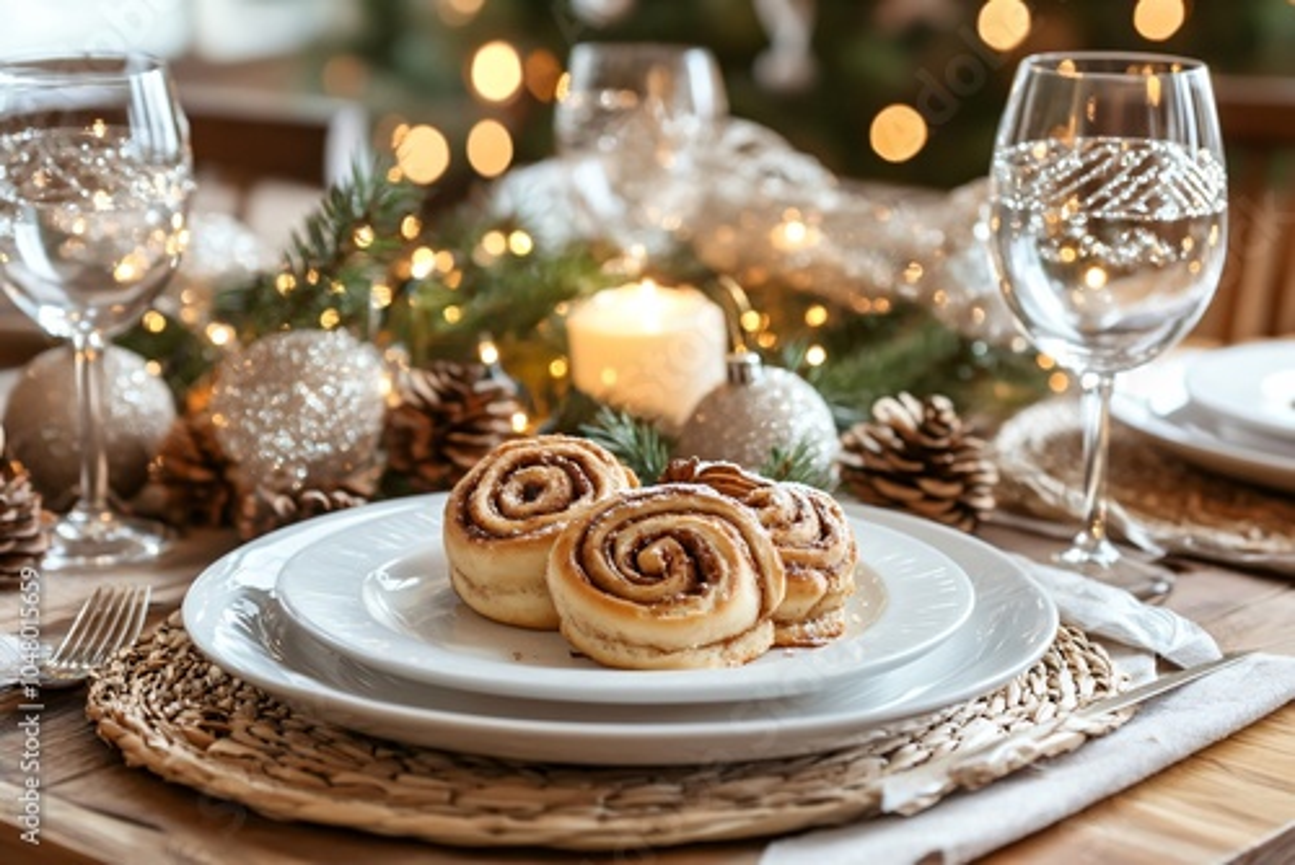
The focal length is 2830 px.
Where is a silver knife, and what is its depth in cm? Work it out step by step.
Location: (1021, 744)
Opposite edges: (881, 804), (1249, 653)
Size in pixels = sqrt((1249 - 881)**2 + (804 - 653)**2) = 398 px
True size ~ 12.4 cm
Distance = focal length * true size / size in pixels = 2830 * 12.4 / 398 = 88.2 cm
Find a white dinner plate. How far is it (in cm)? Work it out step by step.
Location: (612, 731)
Opposite edges: (192, 638), (1024, 669)
Size in pixels = sqrt((1024 - 192)**2 + (669 - 638)**2) = 833 px
True size ~ 26.7 cm
Distance = focal length * true size / size in pixels = 2830 * 26.7 / 833 = 90.7 cm
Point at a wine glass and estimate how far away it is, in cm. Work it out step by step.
Location: (1109, 239)
Opposite edges: (1104, 576), (1109, 53)
Size in pixels = sqrt((1109 - 1104)**2 + (576 - 53)**2) = 523 px
True size ~ 19.9 cm
Distance = focal length * true size / size in pixels = 2830 * 19.9 / 523 = 107.7 cm
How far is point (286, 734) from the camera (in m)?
0.921
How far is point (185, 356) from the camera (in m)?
1.396
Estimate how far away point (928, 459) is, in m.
1.174
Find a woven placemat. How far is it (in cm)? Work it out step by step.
Location: (516, 793)
Opposite edges: (104, 739), (1114, 723)
Size in pixels = sqrt((1114 - 104)**2 + (739 - 723)**2) = 1010 px
True size ~ 31.7 cm
Distance = focal length * true size / size in pixels = 2830 * 31.7 / 1010 = 88.8 cm
